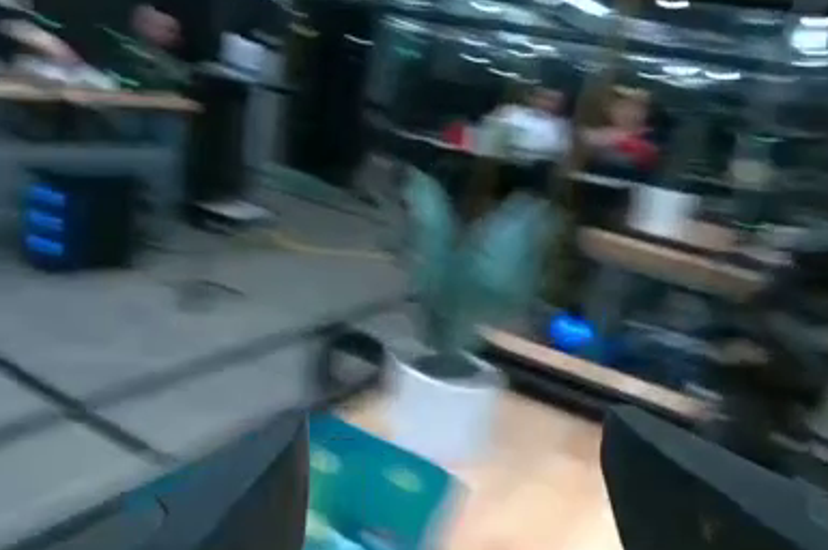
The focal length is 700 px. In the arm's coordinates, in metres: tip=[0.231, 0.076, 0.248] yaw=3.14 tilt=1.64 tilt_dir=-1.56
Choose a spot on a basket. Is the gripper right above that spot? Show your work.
Basket: at (351, 516)
Going straight down, the gripper lands: below the image
Gap right in the image ≈ 0.001 m
Gap up in the image ≈ 0.354 m
Image right, in the arm's axes = (cos(yaw), sin(yaw)) = (cos(3.14), sin(3.14)) = (-1.000, 0.002)
Image up, in the arm's axes = (-sin(yaw), cos(yaw)) = (-0.002, -1.000)
Move = gap right · image right + gap up · image up = 0.001 · (-1.000, 0.002) + 0.354 · (-0.002, -1.000) = (-0.002, -0.354) m
Target = tip + move = (0.231, 0.076) + (-0.002, -0.354) = (0.229, -0.278) m
Length of the move = √((-0.002)² + (-0.354)²) = 0.354 m
Lined up (within 0.02 m)? 0.354 ≥ 0.02, so no
